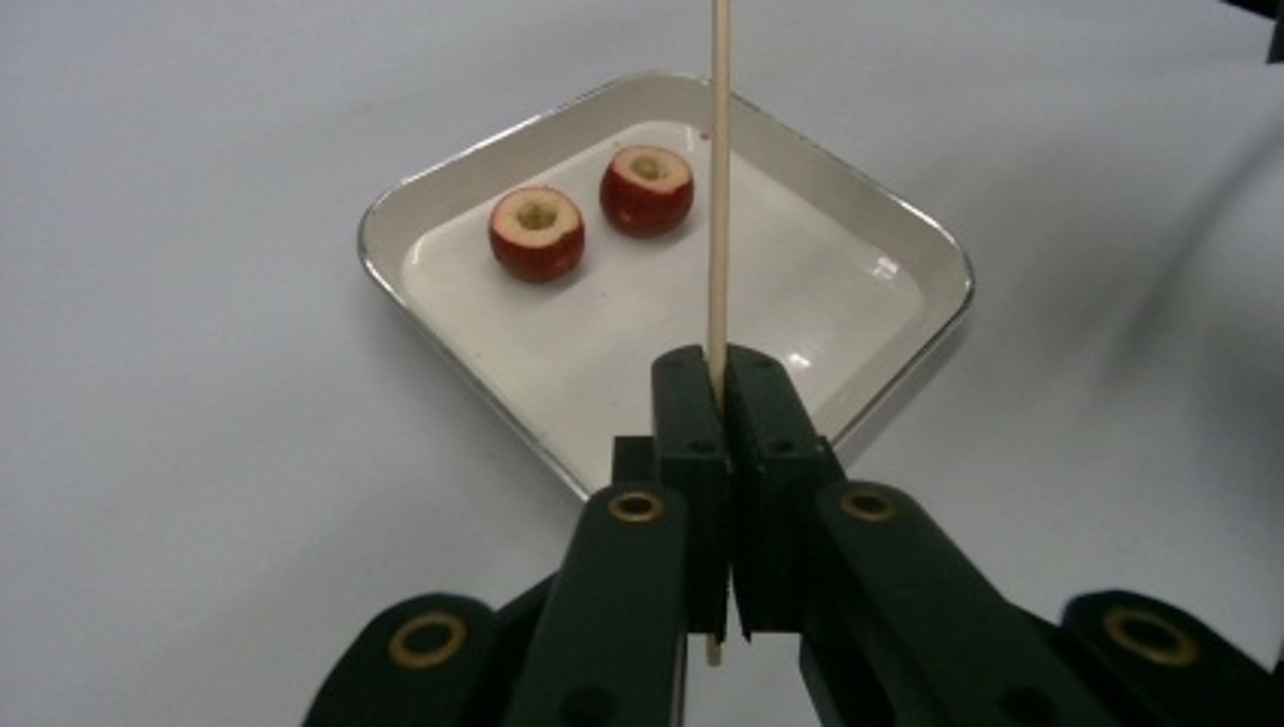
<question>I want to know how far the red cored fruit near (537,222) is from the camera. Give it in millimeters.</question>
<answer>211</answer>
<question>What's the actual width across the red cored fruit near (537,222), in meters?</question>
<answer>0.028</answer>
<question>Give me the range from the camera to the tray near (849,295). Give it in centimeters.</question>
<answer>21.8</answer>
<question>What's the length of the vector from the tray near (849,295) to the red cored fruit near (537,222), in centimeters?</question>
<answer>10.5</answer>
